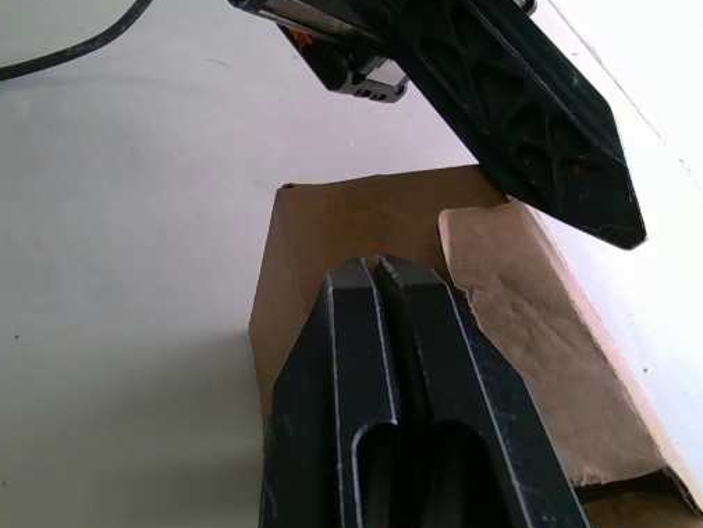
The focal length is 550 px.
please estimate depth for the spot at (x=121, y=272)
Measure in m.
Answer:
Approximately 0.160 m
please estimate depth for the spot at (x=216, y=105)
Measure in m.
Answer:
Approximately 0.214 m
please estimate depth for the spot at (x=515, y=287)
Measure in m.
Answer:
Approximately 0.106 m
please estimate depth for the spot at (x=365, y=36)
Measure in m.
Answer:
Approximately 0.122 m
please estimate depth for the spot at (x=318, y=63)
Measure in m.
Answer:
Approximately 0.126 m
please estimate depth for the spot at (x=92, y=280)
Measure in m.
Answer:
Approximately 0.156 m
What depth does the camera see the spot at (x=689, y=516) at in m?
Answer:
Approximately 0.082 m
